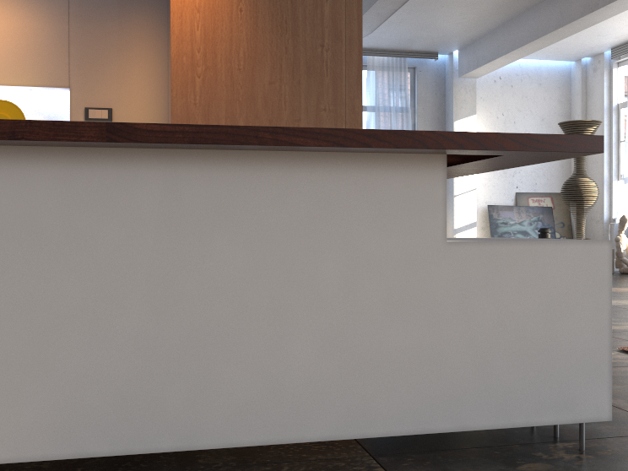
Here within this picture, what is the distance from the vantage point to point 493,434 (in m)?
2.52

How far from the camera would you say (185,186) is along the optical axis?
6.52ft

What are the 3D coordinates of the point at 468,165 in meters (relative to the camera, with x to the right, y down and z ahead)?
(0.52, -0.24, 2.52)

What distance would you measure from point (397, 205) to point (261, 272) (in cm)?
43

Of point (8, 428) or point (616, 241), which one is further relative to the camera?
point (616, 241)

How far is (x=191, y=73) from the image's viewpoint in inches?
160

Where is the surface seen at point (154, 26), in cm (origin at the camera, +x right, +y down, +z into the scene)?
(-97, -127, 456)

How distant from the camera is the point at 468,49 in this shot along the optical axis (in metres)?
13.3

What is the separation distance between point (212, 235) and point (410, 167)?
0.59 m

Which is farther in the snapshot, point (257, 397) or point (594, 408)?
point (594, 408)

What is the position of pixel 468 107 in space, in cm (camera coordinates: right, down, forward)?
(290, -240, 1399)

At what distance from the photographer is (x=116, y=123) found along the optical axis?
1.83 meters

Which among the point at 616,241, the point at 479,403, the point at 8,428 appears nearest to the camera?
the point at 8,428

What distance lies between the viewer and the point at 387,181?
6.92ft

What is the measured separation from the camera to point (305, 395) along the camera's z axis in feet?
6.77

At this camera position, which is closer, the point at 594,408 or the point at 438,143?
the point at 438,143

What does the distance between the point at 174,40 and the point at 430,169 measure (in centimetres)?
235

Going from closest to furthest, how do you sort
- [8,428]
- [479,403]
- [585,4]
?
[8,428], [479,403], [585,4]

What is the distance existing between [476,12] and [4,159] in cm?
1047

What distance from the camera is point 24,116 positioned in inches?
165

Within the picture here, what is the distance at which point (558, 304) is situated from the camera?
2228 mm

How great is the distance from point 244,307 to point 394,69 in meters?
12.4

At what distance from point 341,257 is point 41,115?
322 cm
